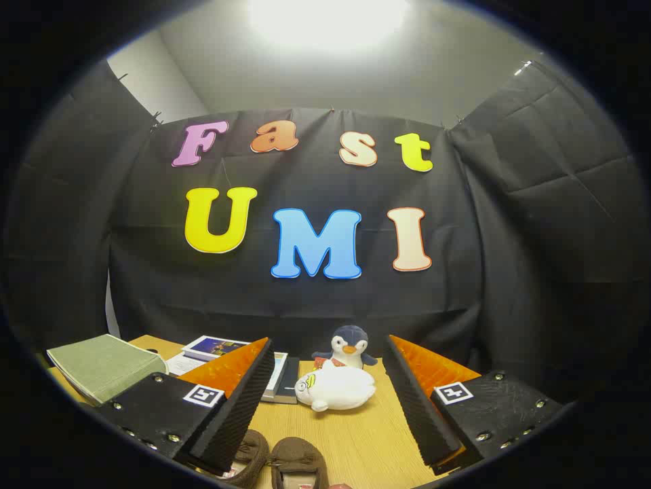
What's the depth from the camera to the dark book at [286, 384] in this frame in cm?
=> About 47.4 centimetres from the camera.
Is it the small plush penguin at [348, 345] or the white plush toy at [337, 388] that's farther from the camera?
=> The small plush penguin is deeper.
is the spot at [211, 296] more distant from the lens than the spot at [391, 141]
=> nope
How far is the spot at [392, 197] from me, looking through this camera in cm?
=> Somewhere near 93.4 centimetres.
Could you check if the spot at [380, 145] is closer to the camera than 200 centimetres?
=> yep
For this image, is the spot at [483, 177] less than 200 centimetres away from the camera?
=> yep
